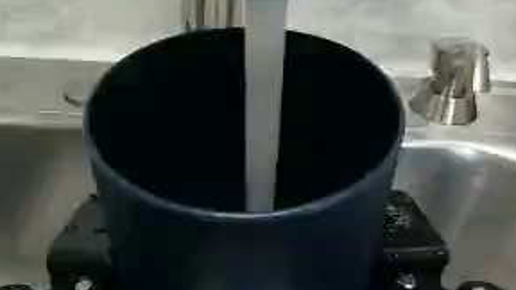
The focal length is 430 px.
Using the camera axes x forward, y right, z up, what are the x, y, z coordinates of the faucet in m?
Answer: 0.319, 0.162, 0.029
